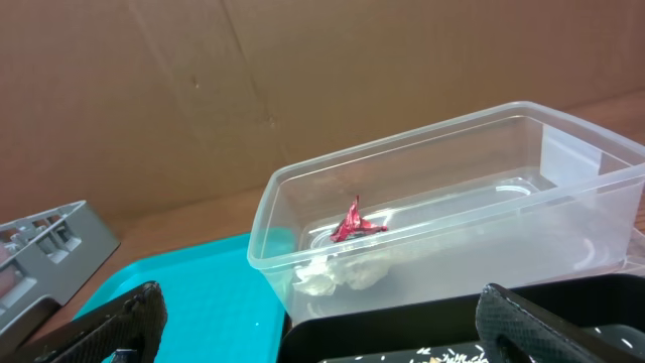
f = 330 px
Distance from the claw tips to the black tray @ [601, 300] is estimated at 0.25m.
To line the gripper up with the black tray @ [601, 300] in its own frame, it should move 0.20m to the right and 0.11m down.
